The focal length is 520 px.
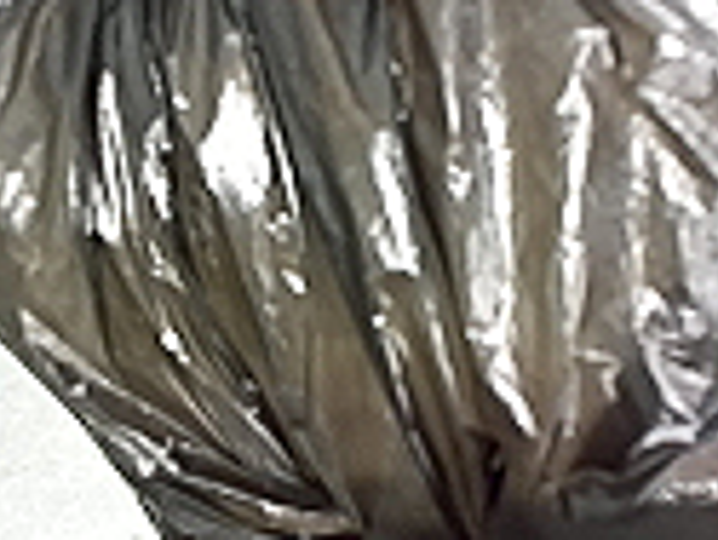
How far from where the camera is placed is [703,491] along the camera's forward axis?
0.130 metres

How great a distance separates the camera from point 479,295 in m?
0.121

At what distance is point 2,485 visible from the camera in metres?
0.650

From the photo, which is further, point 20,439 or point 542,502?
point 20,439

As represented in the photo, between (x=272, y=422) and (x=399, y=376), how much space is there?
0.038 m

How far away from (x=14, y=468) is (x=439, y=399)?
730 mm

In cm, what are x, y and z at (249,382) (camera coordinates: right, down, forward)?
(-2.9, 3.0, 13.9)

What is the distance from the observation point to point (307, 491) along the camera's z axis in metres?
0.137

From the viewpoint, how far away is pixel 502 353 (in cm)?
12.1

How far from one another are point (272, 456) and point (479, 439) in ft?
0.179

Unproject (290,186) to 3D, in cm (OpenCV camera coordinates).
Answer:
(-1.7, -2.1, 13.0)

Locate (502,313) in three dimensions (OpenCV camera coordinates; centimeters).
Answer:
(3.3, 1.0, 12.1)

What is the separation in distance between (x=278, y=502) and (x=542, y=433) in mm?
72

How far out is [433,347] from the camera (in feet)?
0.401

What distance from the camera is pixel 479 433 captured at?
12.4 centimetres

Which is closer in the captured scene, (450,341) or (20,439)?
(450,341)

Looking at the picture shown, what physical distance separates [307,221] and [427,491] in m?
0.073

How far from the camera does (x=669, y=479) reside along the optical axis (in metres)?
0.129

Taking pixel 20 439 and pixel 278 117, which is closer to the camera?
pixel 278 117

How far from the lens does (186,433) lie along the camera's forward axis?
145 millimetres
